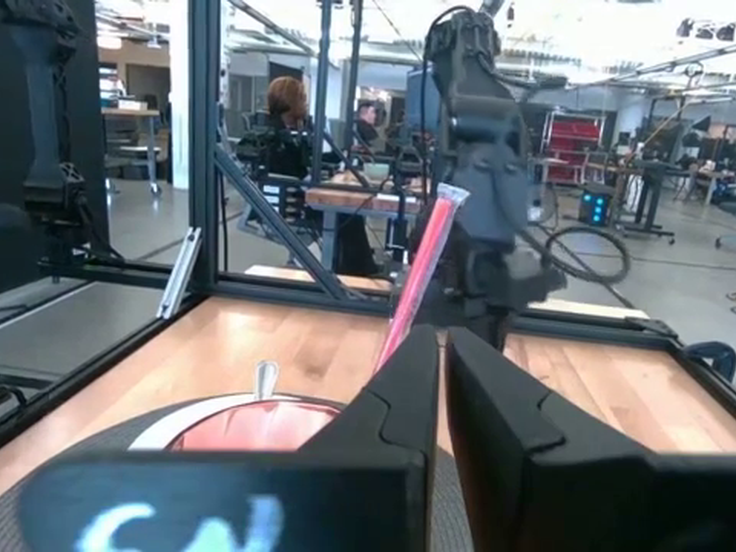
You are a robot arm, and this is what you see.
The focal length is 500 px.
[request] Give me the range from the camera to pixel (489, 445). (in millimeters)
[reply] 73 millimeters
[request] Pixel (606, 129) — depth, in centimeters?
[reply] 455.2 centimeters
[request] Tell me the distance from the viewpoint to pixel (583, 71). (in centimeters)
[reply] 441.5 centimeters
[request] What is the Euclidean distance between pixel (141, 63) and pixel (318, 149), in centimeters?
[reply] 306.3 centimeters
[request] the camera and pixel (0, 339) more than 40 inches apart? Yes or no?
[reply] yes
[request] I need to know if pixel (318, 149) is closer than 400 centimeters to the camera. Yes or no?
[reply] yes
